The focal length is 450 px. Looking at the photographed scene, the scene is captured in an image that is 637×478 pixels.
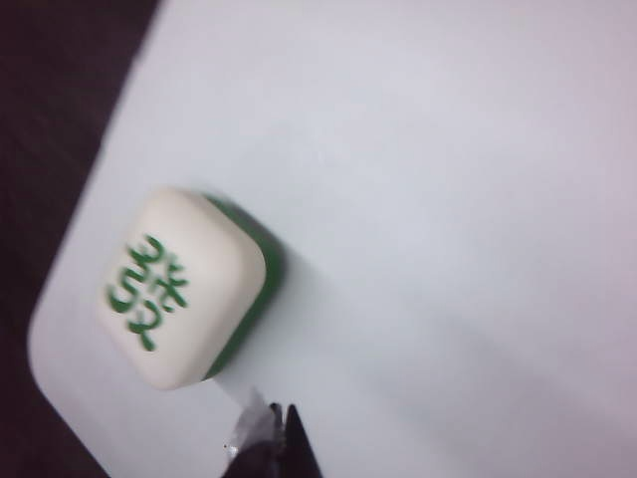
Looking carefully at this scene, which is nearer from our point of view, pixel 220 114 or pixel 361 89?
pixel 361 89

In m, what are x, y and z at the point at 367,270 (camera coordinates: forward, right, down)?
(0.265, 0.026, 0.019)

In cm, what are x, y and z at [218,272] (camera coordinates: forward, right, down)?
(23.9, -5.6, 1.8)

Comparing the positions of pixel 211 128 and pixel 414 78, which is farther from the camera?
pixel 211 128

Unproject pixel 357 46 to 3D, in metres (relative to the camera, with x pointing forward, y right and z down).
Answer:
(0.270, 0.020, -0.114)

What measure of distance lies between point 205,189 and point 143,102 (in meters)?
0.090

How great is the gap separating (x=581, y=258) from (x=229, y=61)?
247 millimetres

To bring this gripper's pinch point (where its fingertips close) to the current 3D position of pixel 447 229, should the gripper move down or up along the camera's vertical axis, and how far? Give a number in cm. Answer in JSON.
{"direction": "up", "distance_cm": 4.2}

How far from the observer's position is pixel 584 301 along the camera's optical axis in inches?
8.64

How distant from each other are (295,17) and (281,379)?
9.05 inches

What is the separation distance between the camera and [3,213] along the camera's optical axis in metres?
1.081

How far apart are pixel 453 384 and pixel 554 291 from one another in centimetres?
7.2

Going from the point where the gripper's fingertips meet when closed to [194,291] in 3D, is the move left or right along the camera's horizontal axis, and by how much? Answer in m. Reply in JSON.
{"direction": "left", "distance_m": 0.060}

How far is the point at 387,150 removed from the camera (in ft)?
0.858

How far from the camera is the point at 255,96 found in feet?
0.987

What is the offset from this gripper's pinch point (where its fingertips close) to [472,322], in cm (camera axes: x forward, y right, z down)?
(14.5, 8.7, 0.8)

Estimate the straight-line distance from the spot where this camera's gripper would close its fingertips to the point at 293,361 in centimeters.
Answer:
19.2

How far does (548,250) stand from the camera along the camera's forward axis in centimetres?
22.6

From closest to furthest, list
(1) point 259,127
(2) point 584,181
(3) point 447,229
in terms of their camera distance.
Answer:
(2) point 584,181
(3) point 447,229
(1) point 259,127

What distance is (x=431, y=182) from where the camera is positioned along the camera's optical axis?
0.251 m

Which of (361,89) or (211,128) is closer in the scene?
(361,89)

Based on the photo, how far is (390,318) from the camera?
259 millimetres

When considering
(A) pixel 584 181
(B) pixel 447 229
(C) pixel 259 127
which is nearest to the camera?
(A) pixel 584 181

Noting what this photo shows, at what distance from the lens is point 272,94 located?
0.295m

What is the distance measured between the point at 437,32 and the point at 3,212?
1.173m

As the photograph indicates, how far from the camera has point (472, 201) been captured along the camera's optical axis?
24.2cm

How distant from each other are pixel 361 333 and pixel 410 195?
0.085m
